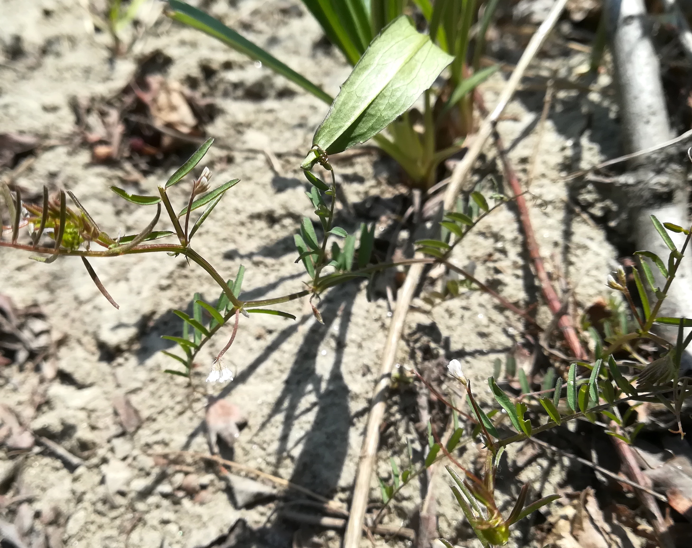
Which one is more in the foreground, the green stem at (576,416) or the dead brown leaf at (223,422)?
the green stem
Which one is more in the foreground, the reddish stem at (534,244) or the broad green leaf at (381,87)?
the broad green leaf
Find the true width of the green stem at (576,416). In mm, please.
approximately 1 millimetre
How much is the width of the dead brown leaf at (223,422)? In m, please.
approximately 0.01 metres
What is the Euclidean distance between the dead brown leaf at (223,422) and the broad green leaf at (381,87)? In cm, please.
approximately 10 centimetres
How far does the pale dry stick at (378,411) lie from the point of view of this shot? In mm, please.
approximately 160 millimetres
